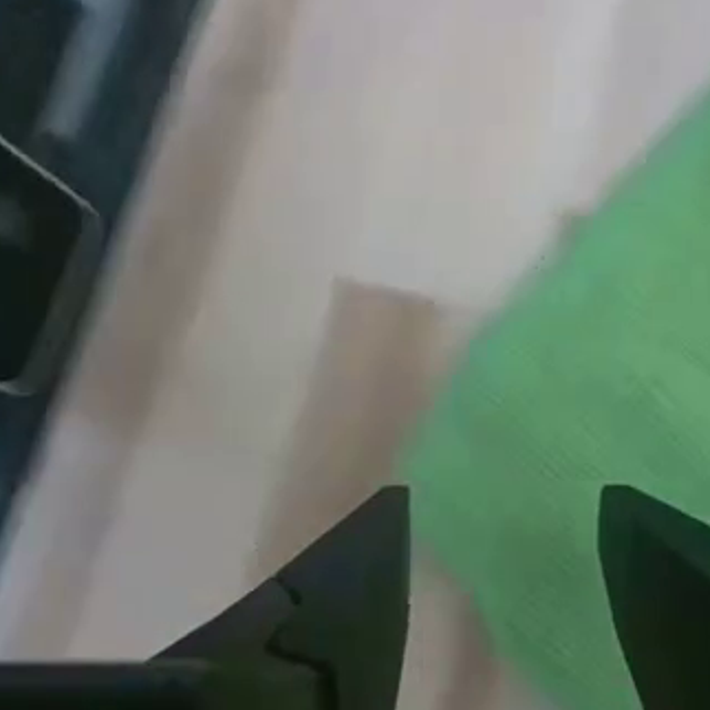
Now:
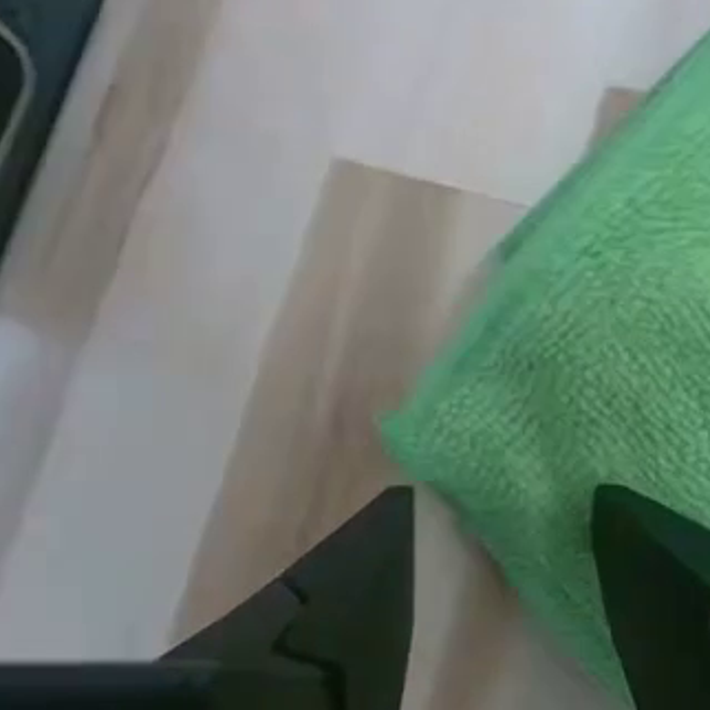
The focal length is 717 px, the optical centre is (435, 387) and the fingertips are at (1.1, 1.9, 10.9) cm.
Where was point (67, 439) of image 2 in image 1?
[122, 518]
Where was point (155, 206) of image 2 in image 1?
[193, 322]
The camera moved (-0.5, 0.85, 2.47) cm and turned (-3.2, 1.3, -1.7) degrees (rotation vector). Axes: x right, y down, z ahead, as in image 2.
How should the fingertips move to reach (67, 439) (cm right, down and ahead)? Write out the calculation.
Same point in image 1: (122, 518)
Lens distortion: small
Without the rotation = (122, 518) rotated by (3.2, -1.3, 1.7) degrees = (102, 469)
Shift in x = 102 - 67 = 35 px
Pixels from centre = 102 - 435 = -333 px
Depth = (focal length · move right - pixels from centre · move ahead) / shift = (717 · (-0.5) - (-333) · 2.47) / 35 = (-358.5 - (-822.51)) / 35 = 464.01 / 35 = 13.3 cm
Right of the camera = (x - centre x) · depth / focal length = (67 - 435) · 13.3 / 717 = -6.8 cm
Down from the camera = (y - centre y) · depth / focal length = (439 - 387) · 13.3 / 717 = 1.0 cm
Offset = (right, down, depth) - fingertips = (-6.8, 1.0, 13.3) - (1.1, 1.9, 10.9) = (-7.9, -0.9, 2.4) cm
Would closing now pinch that exact spot? no
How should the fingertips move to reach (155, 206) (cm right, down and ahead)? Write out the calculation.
Same point in image 1: (193, 322)
Lens distortion: small
Without the rotation = (193, 322) rotated by (3.2, -1.3, 1.7) degrees = (176, 273)
Shift in y = 273 - 206 = 67 px
Pixels from centre = 273 - 387 = -114 px
Depth = (focal length · move down - pixels from centre · move ahead) / shift = (717 · 0.85 - (-114) · 2.47) / 67 = (609.45 - (-281.58)) / 67 = 891.03 / 67 = 13.3 cm
Right of the camera = (x - centre x) · depth / focal length = (155 - 435) · 13.3 / 717 = -5.2 cm
Down from the camera = (y - centre y) · depth / focal length = (206 - 387) · 13.3 / 717 = -3.4 cm
Offset = (right, down, depth) - fingertips = (-5.2, -3.4, 13.3) - (1.1, 1.9, 10.9) = (-6.3, -5.3, 2.4) cm
Would closing now pinch that exact spot? no
